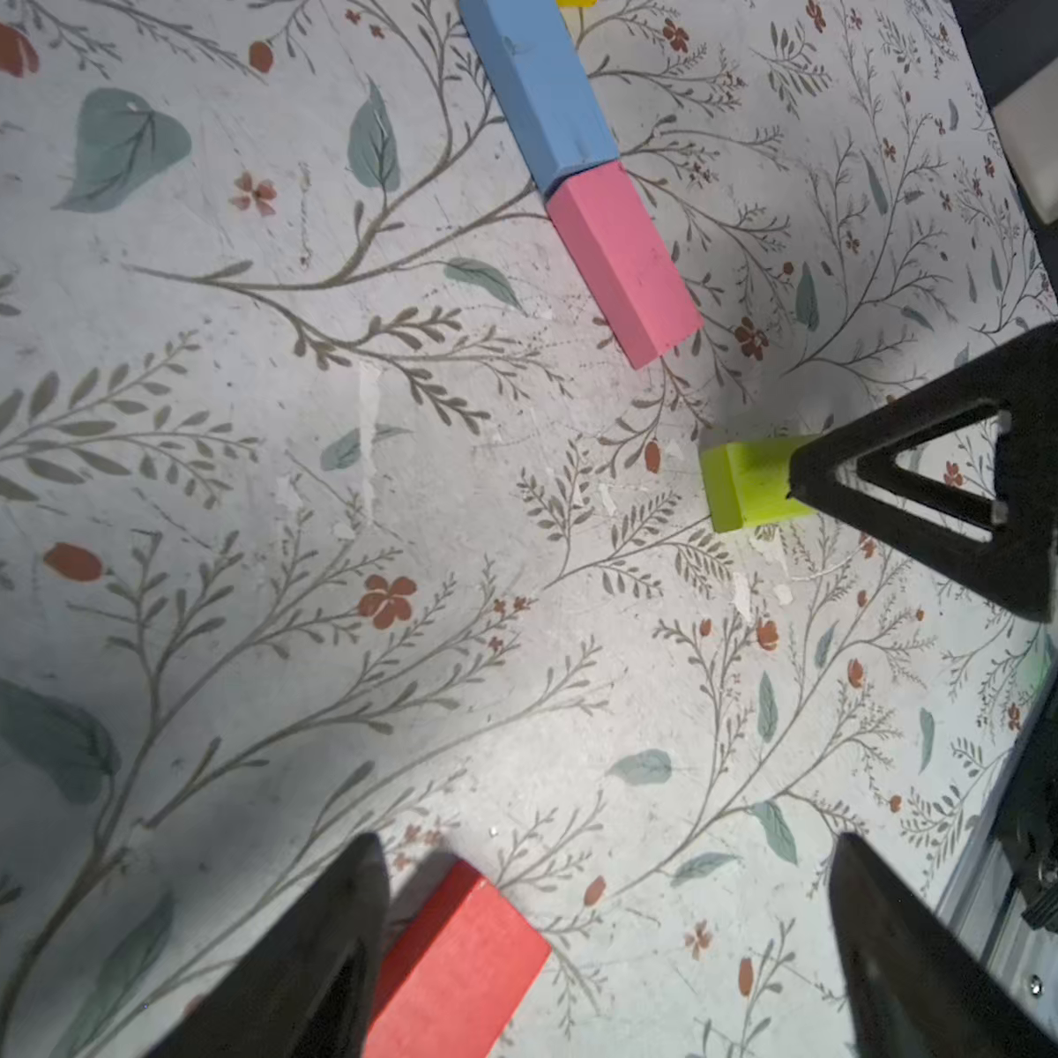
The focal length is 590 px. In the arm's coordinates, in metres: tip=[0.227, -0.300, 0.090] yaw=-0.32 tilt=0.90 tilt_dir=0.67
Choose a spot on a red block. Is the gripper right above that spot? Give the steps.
Red block: at (458, 975)
Where the gripper would land: (445, 795)
Gap right in the picture ≈ 0.001 m
Gap up in the picture ≈ -0.034 m
Picture right, in the arm's axes = (cos(yaw), sin(yaw)) = (cos(-0.32), sin(-0.32)) = (0.949, -0.315)
Picture up, in the arm's axes = (-sin(yaw), cos(yaw)) = (0.315, 0.949)
Move = gap right * picture right + gap up * picture up = 0.001 * (0.949, -0.315) + (-0.034) * (0.315, 0.949) = (-0.010, -0.033) m
Target = tip + move = (0.227, -0.300) + (-0.010, -0.033) = (0.217, -0.333) m
Distance to move = sqrt((-0.010)^2 + (-0.033)^2) = 0.034 m
Lined up (within 0.02 m)? 0.034 >= 0.02, so no
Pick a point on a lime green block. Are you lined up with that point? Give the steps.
Lime green block: at (745, 468)
Where the gripper would land: (445, 795)
Gap right in the picture ≈ 0.099 m
Gap up in the picture ≈ 0.098 m
Picture right, in the arm's axes = (cos(yaw), sin(yaw)) = (cos(-0.32), sin(-0.32)) = (0.949, -0.315)
Picture up, in the arm's axes = (-sin(yaw), cos(yaw)) = (0.315, 0.949)
Move = gap right * picture right + gap up * picture up = 0.099 * (0.949, -0.315) + 0.098 * (0.315, 0.949) = (0.125, 0.062) m
Target = tip + move = (0.227, -0.300) + (0.125, 0.062) = (0.352, -0.238) m
Distance to move = sqrt(0.125^2 + 0.062^2) = 0.140 m
Lined up (within 0.02 m)? 0.140 >= 0.02, so no
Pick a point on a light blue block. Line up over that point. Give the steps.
Light blue block: at (569, 119)
Where the gripper would land: (445, 795)
Gap right in the picture ≈ 0.021 m
Gap up in the picture ≈ 0.195 m
Picture right, in the arm's axes = (cos(yaw), sin(yaw)) = (cos(-0.32), sin(-0.32)) = (0.949, -0.315)
Picture up, in the arm's axes = (-sin(yaw), cos(yaw)) = (0.315, 0.949)
Move = gap right * picture right + gap up * picture up = 0.021 * (0.949, -0.315) + 0.195 * (0.315, 0.949) = (0.081, 0.178) m
Target = tip + move = (0.227, -0.300) + (0.081, 0.178) = (0.308, -0.122) m
Distance to move = sqrt(0.081^2 + 0.178^2) = 0.196 m
Lined up to begin with (within 0.02 m)? 0.196 >= 0.02, so no
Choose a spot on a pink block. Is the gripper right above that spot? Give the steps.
Pink block: at (599, 214)
Where the gripper would land: (445, 795)
Gap right in the picture ≈ 0.033 m
Gap up in the picture ≈ 0.167 m
Picture right, in the arm's axes = (cos(yaw), sin(yaw)) = (cos(-0.32), sin(-0.32)) = (0.949, -0.315)
Picture up, in the arm's axes = (-sin(yaw), cos(yaw)) = (0.315, 0.949)
Move = gap right * picture right + gap up * picture up = 0.033 * (0.949, -0.315) + 0.167 * (0.315, 0.949) = (0.084, 0.148) m
Target = tip + move = (0.227, -0.300) + (0.084, 0.148) = (0.311, -0.152) m
Distance to move = sqrt(0.084^2 + 0.148^2) = 0.170 m
Lined up (within 0.02 m)? 0.170 >= 0.02, so no
